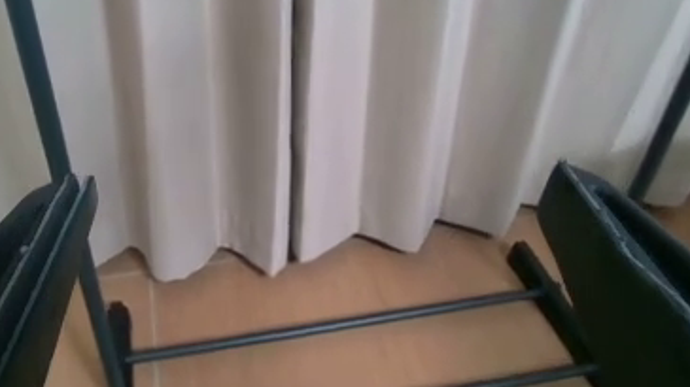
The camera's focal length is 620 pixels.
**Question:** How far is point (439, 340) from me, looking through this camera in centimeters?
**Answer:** 106.3 centimeters.

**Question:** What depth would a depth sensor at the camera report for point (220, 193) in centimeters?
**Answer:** 103.3 centimeters.

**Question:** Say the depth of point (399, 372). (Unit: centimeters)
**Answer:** 100.7 centimeters.

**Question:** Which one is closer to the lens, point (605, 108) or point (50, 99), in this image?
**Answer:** Point (50, 99).

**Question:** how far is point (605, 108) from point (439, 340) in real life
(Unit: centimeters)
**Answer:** 50.9 centimeters.

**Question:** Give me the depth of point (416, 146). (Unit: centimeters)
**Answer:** 105.4 centimeters.

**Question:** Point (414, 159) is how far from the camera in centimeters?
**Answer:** 107.1 centimeters.

